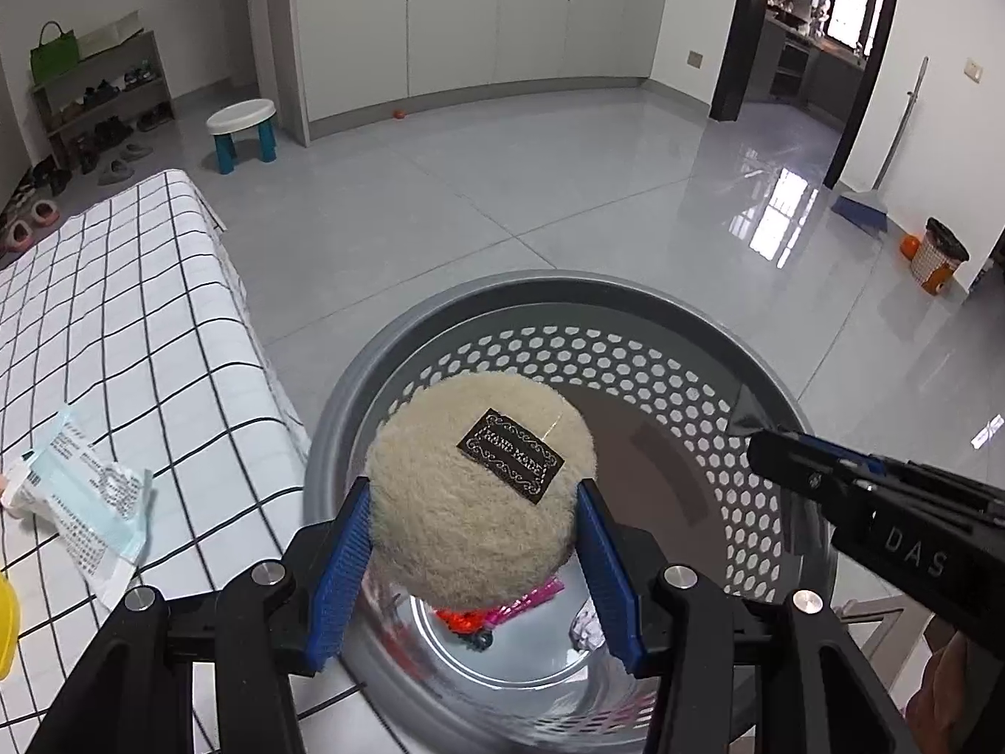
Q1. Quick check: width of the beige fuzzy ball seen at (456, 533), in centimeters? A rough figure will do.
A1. ~5 centimeters.

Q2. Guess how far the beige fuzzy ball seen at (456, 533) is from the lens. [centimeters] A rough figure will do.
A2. ~10 centimeters.

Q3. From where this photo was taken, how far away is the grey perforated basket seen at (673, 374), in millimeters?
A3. ~281 millimeters.

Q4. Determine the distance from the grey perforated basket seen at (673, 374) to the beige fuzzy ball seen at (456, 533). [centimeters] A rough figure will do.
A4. ~23 centimeters.

